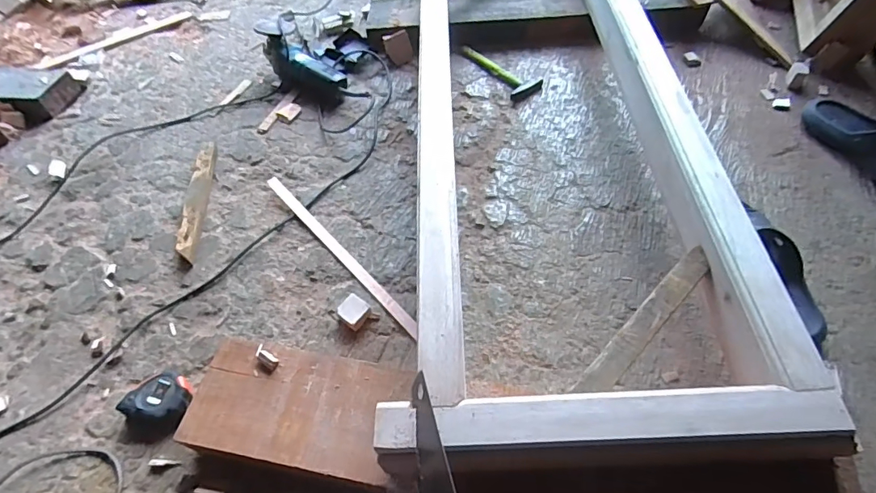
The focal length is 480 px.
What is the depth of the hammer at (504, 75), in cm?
113.0
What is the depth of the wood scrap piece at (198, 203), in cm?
95.5
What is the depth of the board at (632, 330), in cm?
60.4
